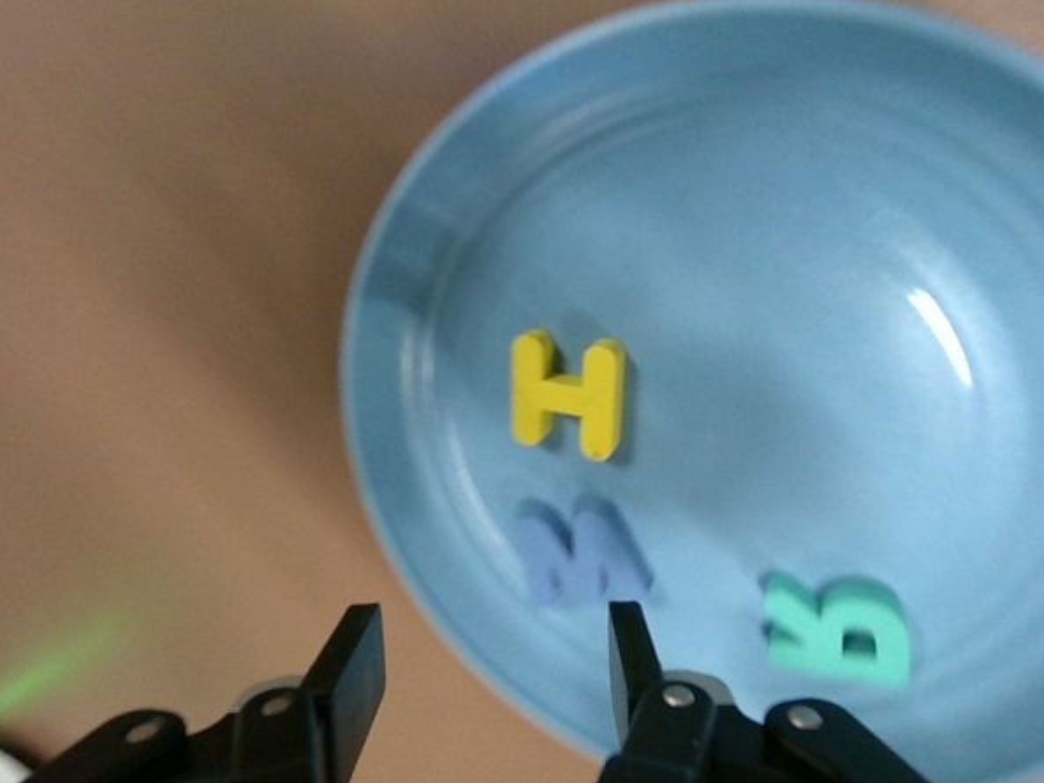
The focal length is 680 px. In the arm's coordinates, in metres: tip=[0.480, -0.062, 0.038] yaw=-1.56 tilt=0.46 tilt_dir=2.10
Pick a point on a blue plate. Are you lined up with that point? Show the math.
Blue plate: pixel (819, 203)
Going straight down, the gripper lands at: (554, 546)
Offset right in the picture: about 0.061 m
Offset up in the picture: about 0.098 m
Picture right, in the arm's axes = (cos(yaw), sin(yaw)) = (cos(-1.56), sin(-1.56)) = (0.011, -1.000)
Picture up, in the arm's axes = (-sin(yaw), cos(yaw)) = (1.000, 0.011)
Move = offset right * picture right + offset up * picture up = 0.061 * (0.011, -1.000) + 0.098 * (1.000, 0.011) = (0.099, -0.060) m
New position = tip + move = (0.480, -0.062) + (0.099, -0.060) = (0.579, -0.122) m
Length of the move = sqrt(0.099^2 + (-0.060)^2) = 0.116 m
Lined up (within 0.02 m)? 0.116 >= 0.02, so no
